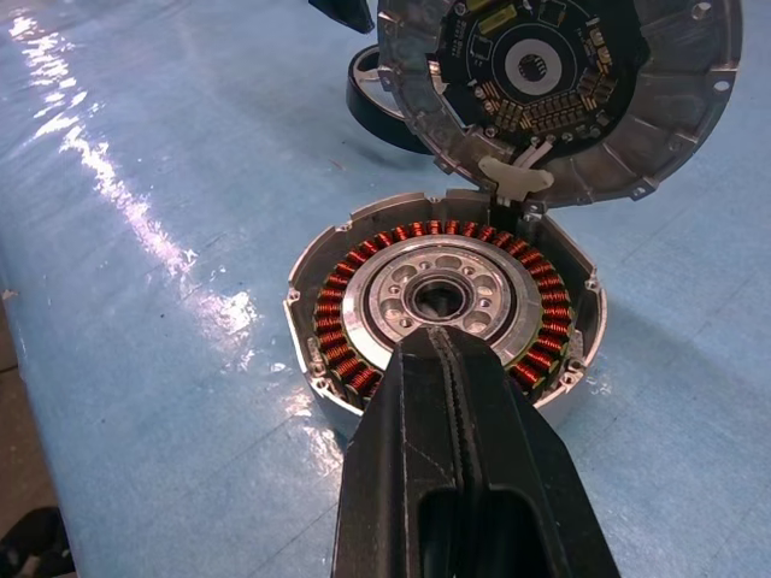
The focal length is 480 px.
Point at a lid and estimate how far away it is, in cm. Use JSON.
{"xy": [560, 102], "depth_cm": 13.9}
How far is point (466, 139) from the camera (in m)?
0.16
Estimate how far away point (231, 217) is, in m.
0.24
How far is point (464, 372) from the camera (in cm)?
7.8
